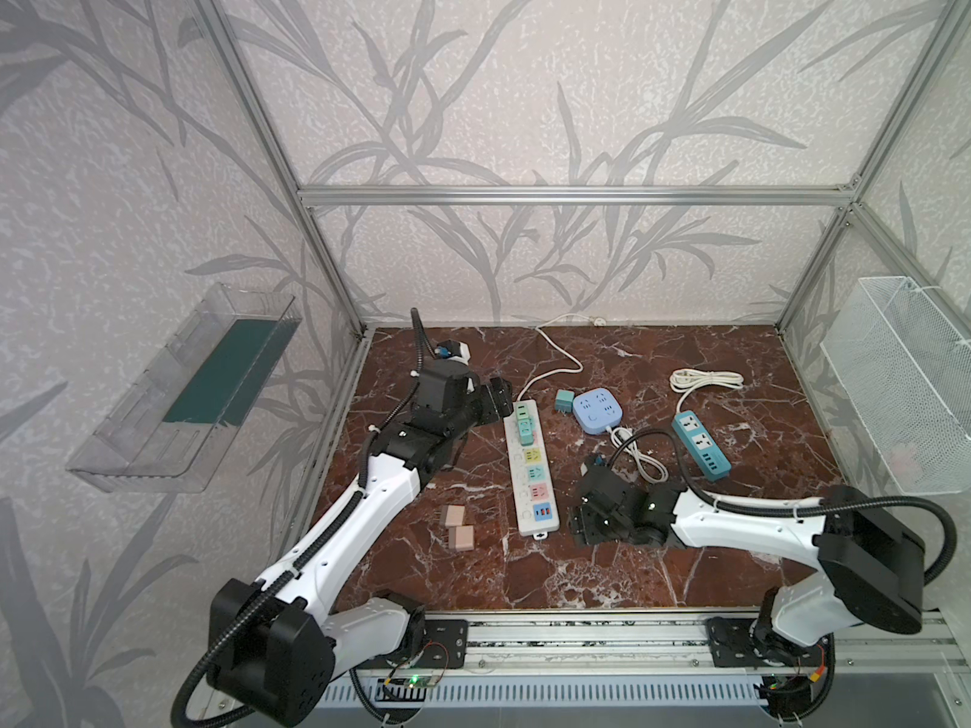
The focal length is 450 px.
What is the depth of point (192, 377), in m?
0.70
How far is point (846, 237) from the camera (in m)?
1.03
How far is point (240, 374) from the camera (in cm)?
65.6
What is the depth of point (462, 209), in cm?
102.3
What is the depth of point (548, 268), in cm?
115.4
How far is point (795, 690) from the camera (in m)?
0.73
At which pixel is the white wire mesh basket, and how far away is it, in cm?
(918, 417), 80.8 cm
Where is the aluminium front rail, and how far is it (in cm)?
(590, 644), 77.1 cm
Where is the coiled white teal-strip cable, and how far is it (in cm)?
(681, 379), 110.1 cm
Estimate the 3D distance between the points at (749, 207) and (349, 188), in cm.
89.4
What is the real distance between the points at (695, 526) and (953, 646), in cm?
61.1
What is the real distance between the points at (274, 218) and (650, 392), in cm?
92.1
